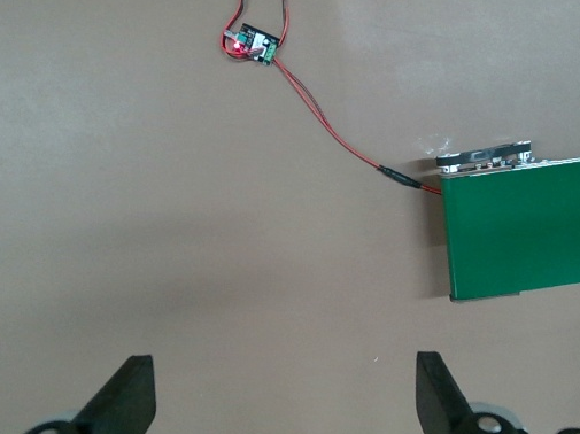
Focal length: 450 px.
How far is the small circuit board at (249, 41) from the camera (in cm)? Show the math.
True size ≈ 5.1 cm
Opposite edges: (235, 35), (274, 52)
Size in the image = √((274 - 235)² + (52 - 35)²) = 43 px
Distance = focal length × true size / size in the image = 450 × 5.1 / 43 = 53.4 cm
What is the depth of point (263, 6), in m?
0.543
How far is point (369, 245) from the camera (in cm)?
59.2
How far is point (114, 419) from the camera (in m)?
0.120
